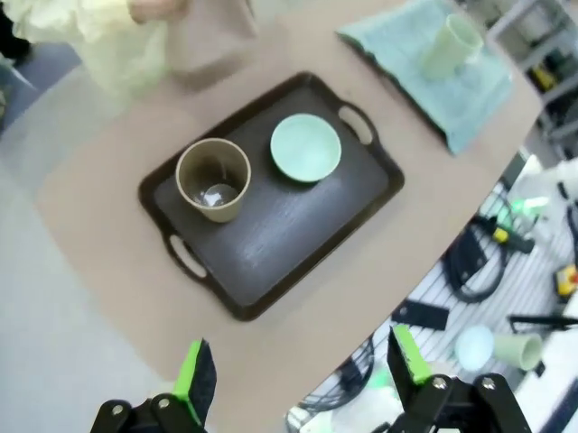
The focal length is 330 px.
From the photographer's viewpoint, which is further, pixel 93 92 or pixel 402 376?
pixel 93 92

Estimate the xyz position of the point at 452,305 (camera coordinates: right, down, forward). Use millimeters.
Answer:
(402, 203, 722)

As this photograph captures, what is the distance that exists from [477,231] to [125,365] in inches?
54.05

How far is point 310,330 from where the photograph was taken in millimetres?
524

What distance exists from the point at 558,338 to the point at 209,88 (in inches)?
44.30

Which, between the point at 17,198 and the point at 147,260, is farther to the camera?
the point at 17,198

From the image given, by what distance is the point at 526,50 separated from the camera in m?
2.051

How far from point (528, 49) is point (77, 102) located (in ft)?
11.344

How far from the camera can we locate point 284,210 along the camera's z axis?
544mm

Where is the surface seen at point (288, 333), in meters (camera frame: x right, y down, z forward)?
(0.000, 0.181, 0.518)

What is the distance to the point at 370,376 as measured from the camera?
0.651 m

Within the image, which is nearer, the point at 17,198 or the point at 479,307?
the point at 479,307

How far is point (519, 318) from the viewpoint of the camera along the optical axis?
62.1 centimetres

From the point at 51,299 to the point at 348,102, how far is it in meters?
1.408

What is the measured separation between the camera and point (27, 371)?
3.541ft

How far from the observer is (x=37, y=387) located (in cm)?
107.5

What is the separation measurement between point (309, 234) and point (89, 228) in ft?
1.236

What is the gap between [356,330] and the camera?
1.756ft

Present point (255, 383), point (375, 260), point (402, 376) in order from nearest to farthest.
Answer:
point (402, 376), point (255, 383), point (375, 260)

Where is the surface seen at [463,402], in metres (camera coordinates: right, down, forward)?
(0.057, 0.058, 0.084)

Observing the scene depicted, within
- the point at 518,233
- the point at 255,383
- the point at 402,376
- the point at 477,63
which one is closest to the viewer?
the point at 402,376

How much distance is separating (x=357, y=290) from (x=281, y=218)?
179 mm

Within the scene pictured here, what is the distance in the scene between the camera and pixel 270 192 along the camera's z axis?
54.5cm
